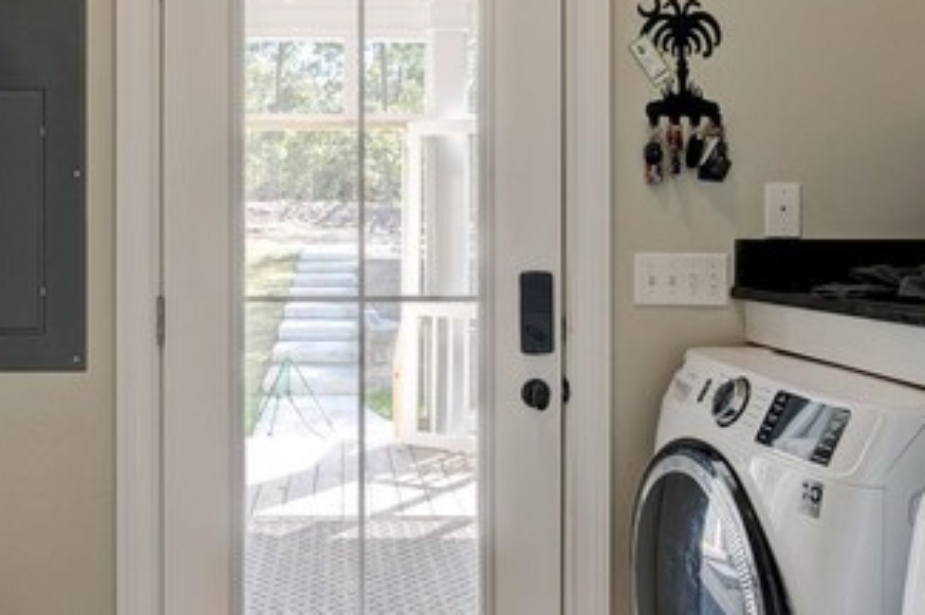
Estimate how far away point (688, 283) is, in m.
1.857
